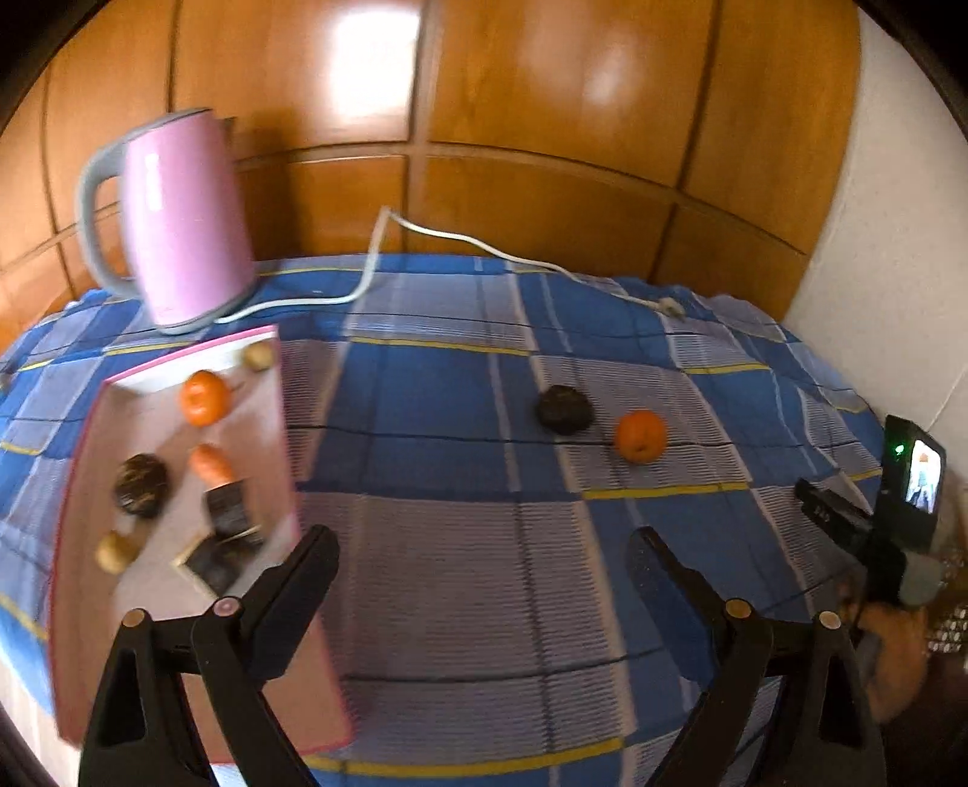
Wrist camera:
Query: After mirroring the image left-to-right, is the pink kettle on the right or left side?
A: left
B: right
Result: B: right
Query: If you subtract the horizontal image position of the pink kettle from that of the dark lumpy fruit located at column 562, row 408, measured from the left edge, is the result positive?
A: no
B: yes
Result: B: yes
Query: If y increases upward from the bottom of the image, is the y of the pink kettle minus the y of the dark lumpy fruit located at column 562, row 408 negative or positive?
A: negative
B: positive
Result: B: positive
